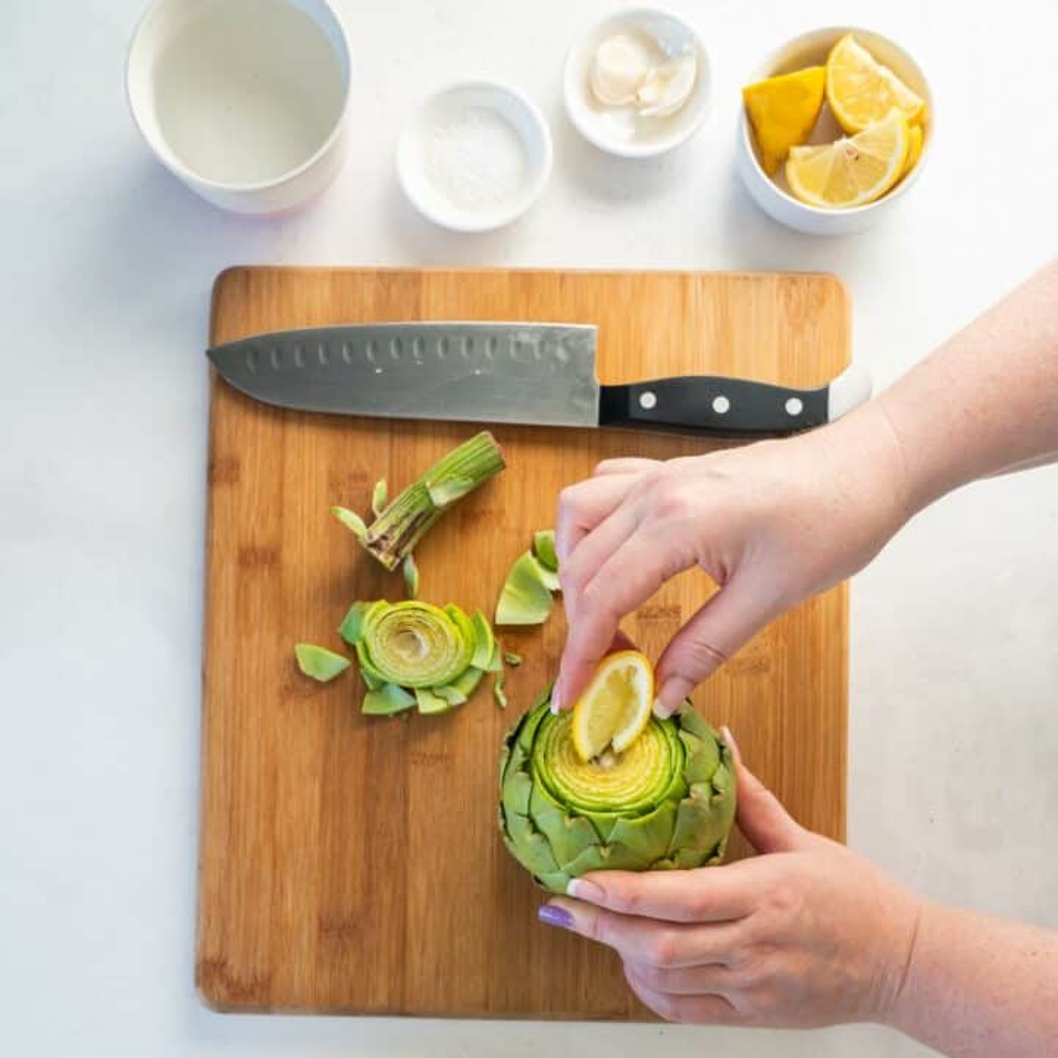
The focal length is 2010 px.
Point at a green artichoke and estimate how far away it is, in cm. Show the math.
Location: (614, 797)
Endpoints: (500, 803), (732, 794)
Apparent span = sqrt((732 - 500)**2 + (803 - 794)**2) = 232 px
Real span ~ 9.9 cm
Distance from the camera = focal length * real span / apparent span = 2010 * 9.9 / 232 = 85.8 cm
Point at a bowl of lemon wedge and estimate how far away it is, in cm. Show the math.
Location: (833, 130)
Endpoints: (782, 222), (886, 38)
Apparent span = sqrt((886 - 782)**2 + (222 - 38)**2) = 211 px
Real span ~ 9.9 cm
Distance from the camera = focal length * real span / apparent span = 2010 * 9.9 / 211 = 94.3 cm
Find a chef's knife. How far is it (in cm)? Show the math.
Location: (507, 381)
Endpoints: (207, 351), (866, 398)
Apparent span = sqrt((866 - 207)**2 + (398 - 351)**2) = 661 px
Real span ~ 31.1 cm
Distance from the camera = focal length * real span / apparent span = 2010 * 31.1 / 661 = 94.6 cm
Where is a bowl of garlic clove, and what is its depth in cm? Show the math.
Location: (638, 83)
Endpoints: (591, 141), (686, 22)
Apparent span = sqrt((686 - 591)**2 + (141 - 22)**2) = 152 px
Real span ~ 7.3 cm
Distance from the camera = focal length * real span / apparent span = 2010 * 7.3 / 152 = 96.5 cm
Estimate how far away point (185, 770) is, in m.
0.99
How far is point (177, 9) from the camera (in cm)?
94.3
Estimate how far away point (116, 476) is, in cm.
99.2
